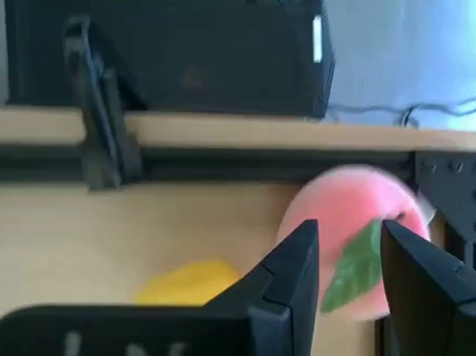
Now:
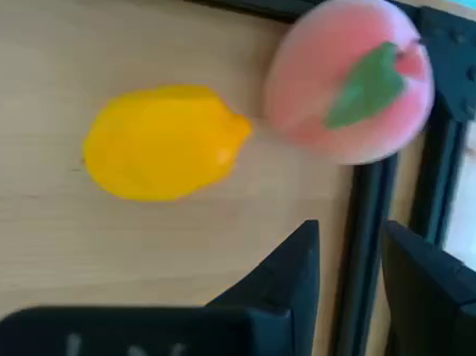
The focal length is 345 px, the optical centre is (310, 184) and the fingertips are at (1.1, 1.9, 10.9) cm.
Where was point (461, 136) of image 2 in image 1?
out of view
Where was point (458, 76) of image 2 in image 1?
[464, 201]
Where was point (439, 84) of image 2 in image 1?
[445, 215]
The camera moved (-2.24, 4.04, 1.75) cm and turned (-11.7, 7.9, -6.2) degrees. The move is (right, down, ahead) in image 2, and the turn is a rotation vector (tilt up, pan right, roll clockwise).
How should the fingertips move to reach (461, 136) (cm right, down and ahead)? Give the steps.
Match in image 1: out of view, so can't triangulate
Estimated depth ~ 22.2 cm
Right of the camera = (x - centre x) * depth / focal length = (461 - 310) * 22.2 / 345 = 9.7 cm
Down from the camera = (y - centre y) * depth / focal length = (136 - 184) * 22.2 / 345 = -3.1 cm
From the fingertips = (right, down, depth) - fingertips = (9.7, -3.1, 22.2) - (1.1, 1.9, 10.9) = (8.6, -5.0, 11.3) cm
Between the fingers? no
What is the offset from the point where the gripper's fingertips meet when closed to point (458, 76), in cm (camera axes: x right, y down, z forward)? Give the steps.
Match in image 1: (464, 201)
Lens distortion: small
Without the rotation = (464, 201) rotated by (11.7, -7.9, 6.2) degrees = (412, 144)
Disparity in y = 144 - 76 = 68 px
Pixels from centre = 144 - 184 = -40 px
Depth = (focal length * move down - pixels from centre * move ahead) / disparity = (345 * 4.04 - (-40) * 1.75) / 68 = (1393.8 - (-70)) / 68 = 1463.8 / 68 = 21.5 cm
Right of the camera ~ 9.4 cm
Down from the camera ~ -6.8 cm
From the fingertips = (right, down, depth) - fingertips = (9.4, -6.8, 21.5) - (1.1, 1.9, 10.9) = (8.3, -8.7, 10.6) cm
Between the fingers? no
